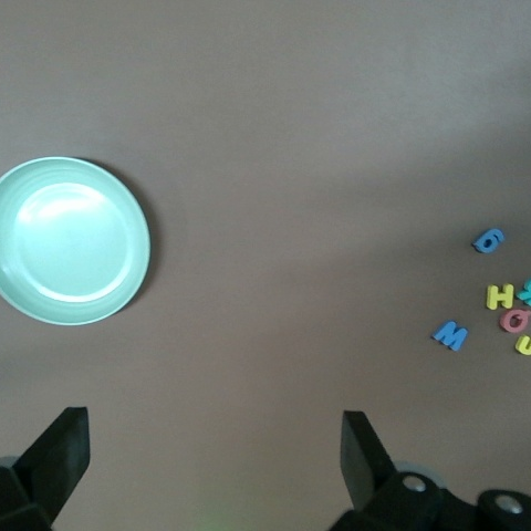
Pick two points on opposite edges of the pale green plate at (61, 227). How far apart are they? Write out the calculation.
Actual size ~ 19.7 cm
Edge pixels: (63, 157), (63, 324)
Size in the image = 324 - 157 = 167 px
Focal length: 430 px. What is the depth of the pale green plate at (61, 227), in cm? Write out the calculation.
Depth = focal length * actual size / size in the image = 430 * 19.7 / 167 = 50.7 cm
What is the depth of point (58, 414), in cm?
57.4
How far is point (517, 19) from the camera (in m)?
0.484
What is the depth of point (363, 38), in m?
0.483
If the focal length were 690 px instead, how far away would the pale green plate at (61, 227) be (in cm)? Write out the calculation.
Depth = focal length * actual size / size in the image = 690 * 19.7 / 167 = 81.4 cm
